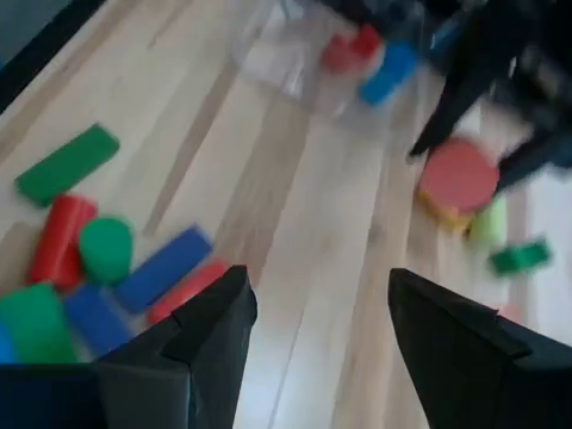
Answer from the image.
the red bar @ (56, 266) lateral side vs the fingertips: left
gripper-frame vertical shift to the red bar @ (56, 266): 0.057 metres down
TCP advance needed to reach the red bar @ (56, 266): 0.119 metres
